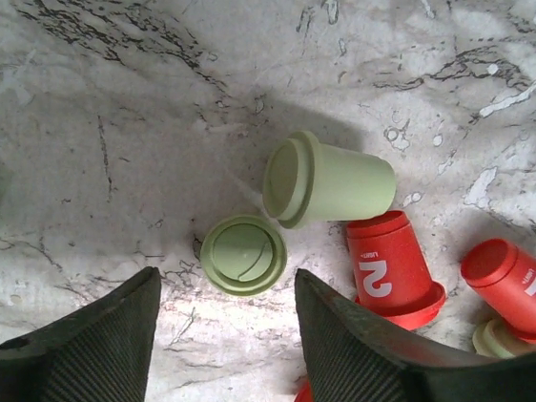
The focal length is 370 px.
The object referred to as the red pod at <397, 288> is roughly 4.6 cm long.
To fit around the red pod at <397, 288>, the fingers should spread 2.8 cm.
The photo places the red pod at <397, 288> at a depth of 14.4 cm.
